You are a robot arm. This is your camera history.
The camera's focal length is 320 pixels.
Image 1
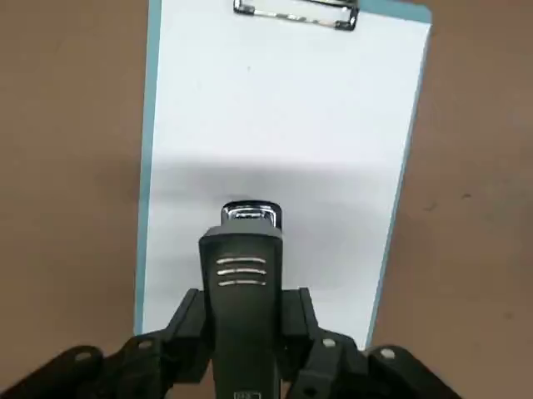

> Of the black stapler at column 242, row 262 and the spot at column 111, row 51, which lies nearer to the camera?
The black stapler at column 242, row 262 is in front.
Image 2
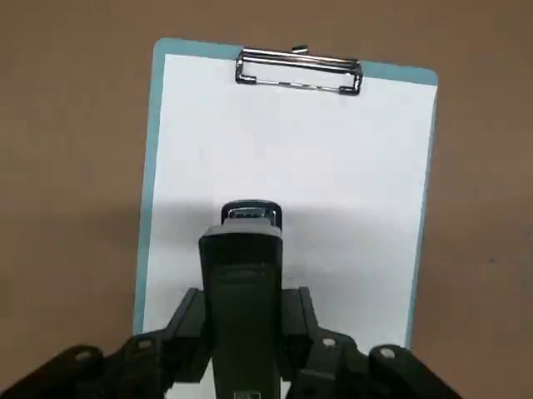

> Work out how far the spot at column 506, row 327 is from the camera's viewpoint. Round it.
Its depth is about 27 cm.
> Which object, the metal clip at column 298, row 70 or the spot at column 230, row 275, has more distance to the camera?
The metal clip at column 298, row 70 is deeper.
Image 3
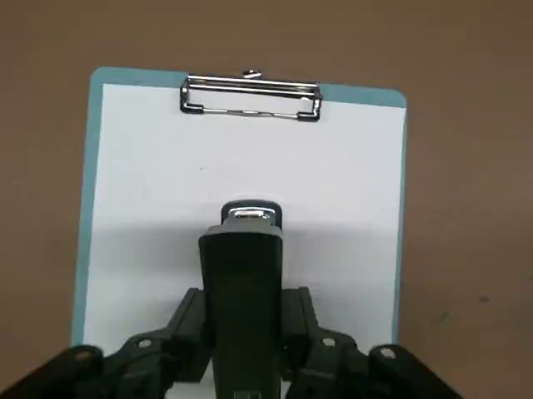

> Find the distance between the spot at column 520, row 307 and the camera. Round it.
Looks like 23 cm.
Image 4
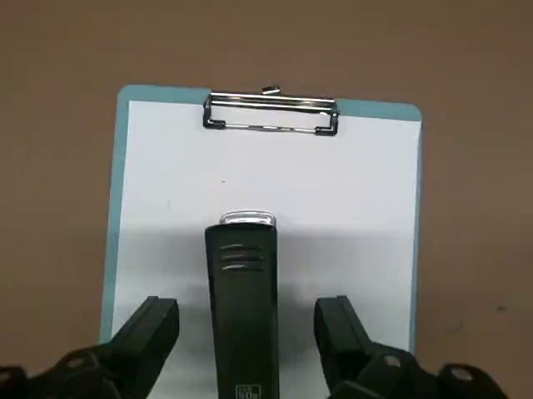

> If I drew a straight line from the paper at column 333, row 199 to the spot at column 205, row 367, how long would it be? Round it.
My estimate is 15 cm.
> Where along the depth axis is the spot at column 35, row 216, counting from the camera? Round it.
Somewhere near 22 cm.
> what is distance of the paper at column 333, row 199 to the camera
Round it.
Somewhere near 23 cm.
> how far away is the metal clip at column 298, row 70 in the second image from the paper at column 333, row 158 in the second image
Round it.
The distance is about 7 cm.
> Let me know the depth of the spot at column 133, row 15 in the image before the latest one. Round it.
Somewhere near 22 cm.
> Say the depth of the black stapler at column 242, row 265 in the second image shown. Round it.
Looks like 11 cm.
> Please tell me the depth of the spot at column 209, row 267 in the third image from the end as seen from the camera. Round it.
It's 11 cm away.
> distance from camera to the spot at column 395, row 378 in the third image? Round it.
Somewhere near 8 cm.
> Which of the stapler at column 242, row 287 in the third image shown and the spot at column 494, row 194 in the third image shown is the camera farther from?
The spot at column 494, row 194 in the third image shown sits farther back.
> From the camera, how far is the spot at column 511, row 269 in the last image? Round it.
It's roughly 24 cm from the lens.
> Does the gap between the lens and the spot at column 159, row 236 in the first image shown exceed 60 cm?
no
